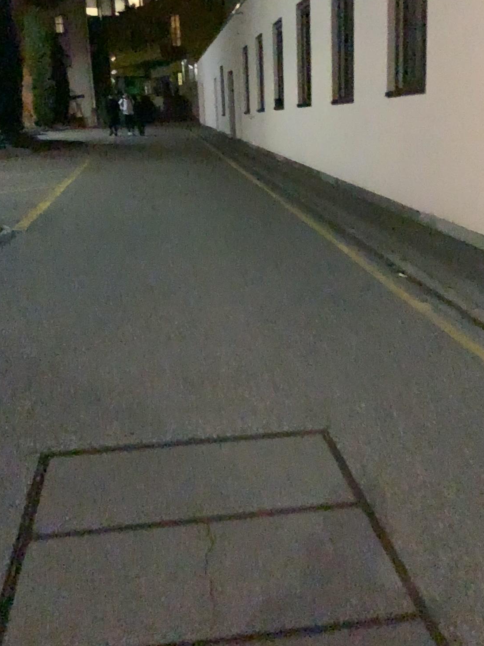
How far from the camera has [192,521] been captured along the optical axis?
243 centimetres

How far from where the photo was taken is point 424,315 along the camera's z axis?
4548mm

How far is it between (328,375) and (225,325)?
969 millimetres

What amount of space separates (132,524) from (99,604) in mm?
386

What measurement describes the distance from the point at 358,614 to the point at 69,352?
246 centimetres

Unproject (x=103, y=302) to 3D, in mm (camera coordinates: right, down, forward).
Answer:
(-960, -143, 4878)

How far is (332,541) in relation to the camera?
2.31m

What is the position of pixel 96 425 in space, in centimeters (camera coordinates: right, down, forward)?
(-64, 45, 312)

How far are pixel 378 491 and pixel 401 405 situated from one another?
2.52 feet

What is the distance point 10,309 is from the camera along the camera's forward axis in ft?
15.6

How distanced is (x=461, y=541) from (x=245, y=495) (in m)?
0.75

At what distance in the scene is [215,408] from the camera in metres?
3.28

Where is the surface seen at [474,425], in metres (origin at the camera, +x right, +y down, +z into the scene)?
(1.00, 0.44, 3.07)

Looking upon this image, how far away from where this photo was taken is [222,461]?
2807 millimetres

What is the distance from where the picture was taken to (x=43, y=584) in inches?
84.1

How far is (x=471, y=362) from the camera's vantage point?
149 inches

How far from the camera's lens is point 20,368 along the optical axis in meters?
3.75

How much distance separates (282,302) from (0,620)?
10.3 ft
